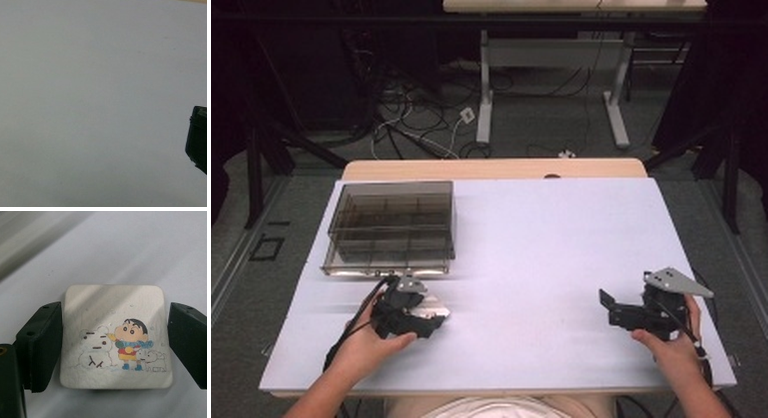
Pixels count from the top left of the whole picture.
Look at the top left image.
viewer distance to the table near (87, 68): 248 millimeters
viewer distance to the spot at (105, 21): 324 millimeters
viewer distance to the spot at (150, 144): 190 millimeters
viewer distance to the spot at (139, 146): 187 millimeters
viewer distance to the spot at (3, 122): 185 millimeters
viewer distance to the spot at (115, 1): 373 millimeters
